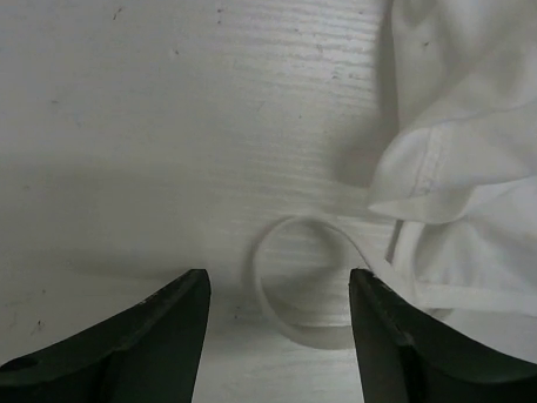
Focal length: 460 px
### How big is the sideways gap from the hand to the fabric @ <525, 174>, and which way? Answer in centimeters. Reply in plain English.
The horizontal offset in the image from the tool tip to the fabric @ <525, 174> is 7.4cm to the right.

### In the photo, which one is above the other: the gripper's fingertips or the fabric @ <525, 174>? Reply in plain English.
The fabric @ <525, 174> appears above the gripper's fingertips in the photo.

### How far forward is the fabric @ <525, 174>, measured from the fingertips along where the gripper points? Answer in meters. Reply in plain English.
The forward distance from the fingertips along the gripper's axis to the fabric @ <525, 174> is 0.015m.

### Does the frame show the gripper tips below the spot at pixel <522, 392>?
No.

